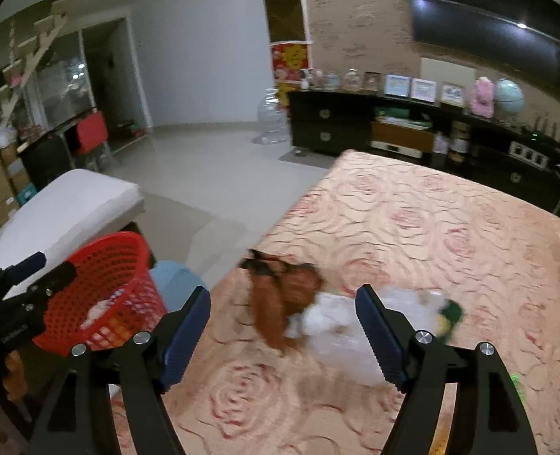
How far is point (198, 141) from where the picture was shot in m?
2.153

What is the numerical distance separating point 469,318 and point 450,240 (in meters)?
0.132

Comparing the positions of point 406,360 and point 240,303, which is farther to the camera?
point 240,303

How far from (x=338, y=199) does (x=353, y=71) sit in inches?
43.82

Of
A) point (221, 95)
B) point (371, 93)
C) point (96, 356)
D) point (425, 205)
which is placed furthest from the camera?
point (221, 95)

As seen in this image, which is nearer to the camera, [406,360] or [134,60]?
[406,360]

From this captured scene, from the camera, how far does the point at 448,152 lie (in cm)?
112.9

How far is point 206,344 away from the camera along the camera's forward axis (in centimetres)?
22.1

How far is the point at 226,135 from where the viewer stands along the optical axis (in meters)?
2.155

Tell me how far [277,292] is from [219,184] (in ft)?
4.162

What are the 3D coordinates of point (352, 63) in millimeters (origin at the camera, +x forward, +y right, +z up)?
(1326, 495, 1127)

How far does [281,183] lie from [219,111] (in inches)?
60.67

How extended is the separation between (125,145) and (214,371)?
12.310ft

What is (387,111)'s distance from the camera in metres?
1.116

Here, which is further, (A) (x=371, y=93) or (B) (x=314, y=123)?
(B) (x=314, y=123)

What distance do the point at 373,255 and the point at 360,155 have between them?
0.328m

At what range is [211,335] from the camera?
229 millimetres

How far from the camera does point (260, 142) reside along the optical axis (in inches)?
73.43

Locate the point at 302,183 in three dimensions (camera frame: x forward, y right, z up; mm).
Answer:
(1261, 120, 233)

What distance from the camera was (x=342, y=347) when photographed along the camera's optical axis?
162mm

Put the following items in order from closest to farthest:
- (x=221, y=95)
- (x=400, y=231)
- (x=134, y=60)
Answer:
(x=400, y=231) < (x=221, y=95) < (x=134, y=60)

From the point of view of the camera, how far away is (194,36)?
1.792m

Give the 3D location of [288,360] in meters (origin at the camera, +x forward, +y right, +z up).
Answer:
(0.202, 0.007, -0.125)
